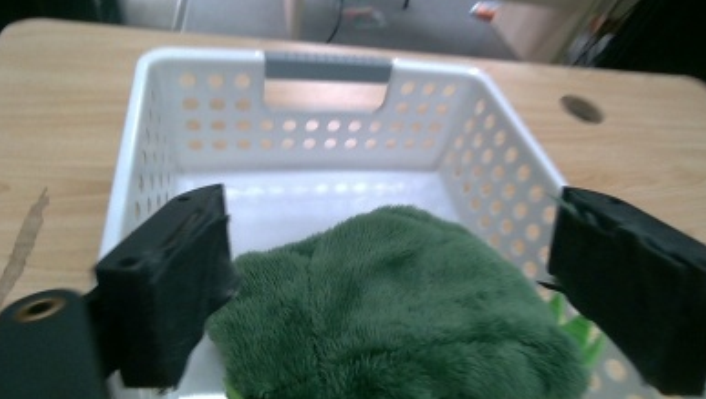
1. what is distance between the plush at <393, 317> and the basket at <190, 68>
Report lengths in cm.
17.0
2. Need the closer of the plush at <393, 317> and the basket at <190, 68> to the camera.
plush
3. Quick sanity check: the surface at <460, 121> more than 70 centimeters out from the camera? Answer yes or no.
no
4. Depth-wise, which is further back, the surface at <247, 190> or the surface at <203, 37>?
surface at <203, 37>
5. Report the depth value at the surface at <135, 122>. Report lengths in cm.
17.2
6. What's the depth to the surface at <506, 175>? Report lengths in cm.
23.9
